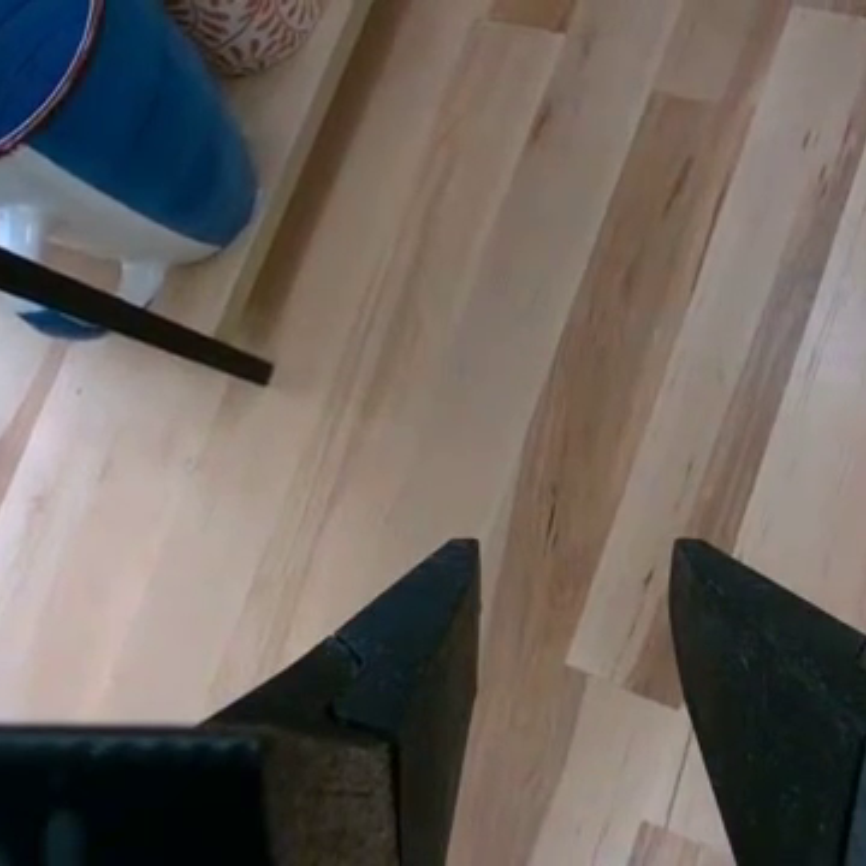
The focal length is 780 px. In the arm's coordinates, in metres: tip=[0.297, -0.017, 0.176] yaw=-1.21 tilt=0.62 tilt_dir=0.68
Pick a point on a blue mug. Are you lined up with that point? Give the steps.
Blue mug: at (56, 121)
Where the gripper would land if it went straight down: (657, 608)
Offset right in the picture ≈ -0.141 m
Offset up in the picture ≈ 0.121 m
Picture right, in the arm's axes = (cos(yaw), sin(yaw)) = (cos(-1.21), sin(-1.21)) = (0.353, -0.936)
Picture up, in the arm's axes = (-sin(yaw), cos(yaw)) = (0.936, 0.353)
Move = offset right × picture right + offset up × picture up = -0.141 × (0.353, -0.936) + 0.121 × (0.936, 0.353) = (0.063, 0.175) m
Goal = tip + move = (0.297, -0.017) + (0.063, 0.175) = (0.360, 0.158) m
Distance to move = √(0.063² + 0.175²) = 0.186 m
Lined up (within 0.02 m)? 0.186 ≥ 0.02, so no
